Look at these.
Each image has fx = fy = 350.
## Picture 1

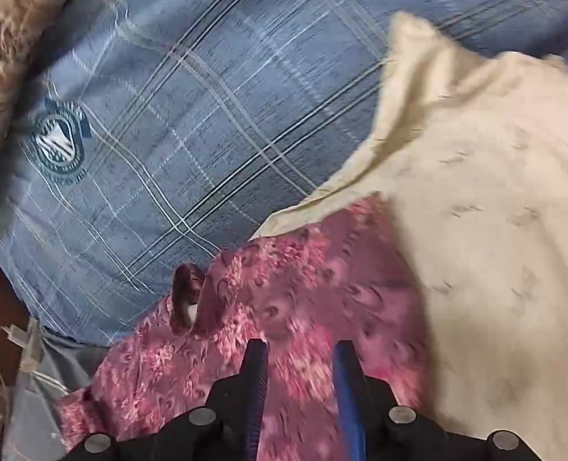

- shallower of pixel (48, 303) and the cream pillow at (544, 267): the cream pillow at (544, 267)
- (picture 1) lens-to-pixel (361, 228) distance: 24.2 cm
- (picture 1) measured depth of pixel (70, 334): 61.5 cm
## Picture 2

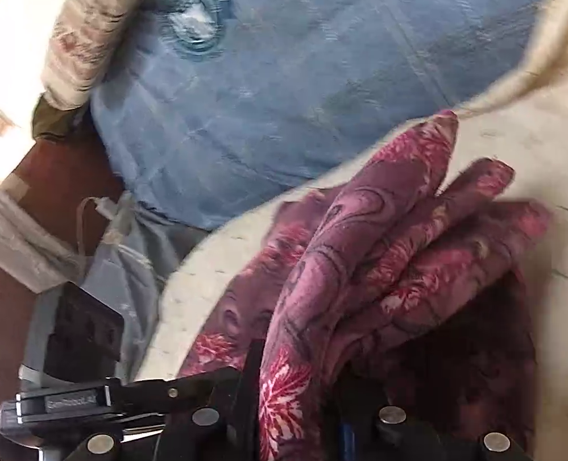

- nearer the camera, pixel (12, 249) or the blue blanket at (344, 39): the blue blanket at (344, 39)
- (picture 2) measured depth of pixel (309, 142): 45.3 cm
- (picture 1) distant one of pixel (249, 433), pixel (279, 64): pixel (279, 64)
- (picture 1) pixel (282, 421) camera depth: 20.9 cm
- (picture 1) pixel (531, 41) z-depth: 21.6 cm
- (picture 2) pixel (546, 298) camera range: 15.0 cm
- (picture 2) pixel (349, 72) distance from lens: 36.6 cm
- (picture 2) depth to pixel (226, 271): 47.8 cm
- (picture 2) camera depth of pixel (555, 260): 15.7 cm
